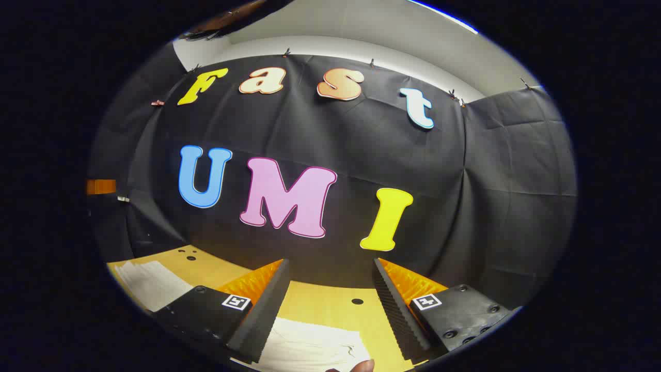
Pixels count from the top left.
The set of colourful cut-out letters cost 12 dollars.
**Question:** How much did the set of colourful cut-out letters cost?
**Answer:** 12 dollars

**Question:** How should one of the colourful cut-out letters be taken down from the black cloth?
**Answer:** Hold it by its edges and peel it away gently so it doesn't bend or tear.

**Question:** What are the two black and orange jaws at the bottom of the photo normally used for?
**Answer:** Gripping and picking up objects

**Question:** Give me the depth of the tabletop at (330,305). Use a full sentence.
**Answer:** From the viewpoint of this photo, the tabletop at (330,305) is 461 millimetres away.

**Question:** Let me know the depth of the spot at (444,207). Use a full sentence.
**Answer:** The camera sees the spot at (444,207) at a depth of 632 millimetres.

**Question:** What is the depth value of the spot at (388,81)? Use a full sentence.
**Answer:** In this image, the depth of the spot at (388,81) is roughly 595 millimetres.

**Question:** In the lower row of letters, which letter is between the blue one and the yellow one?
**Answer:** The purple letter M is between them.

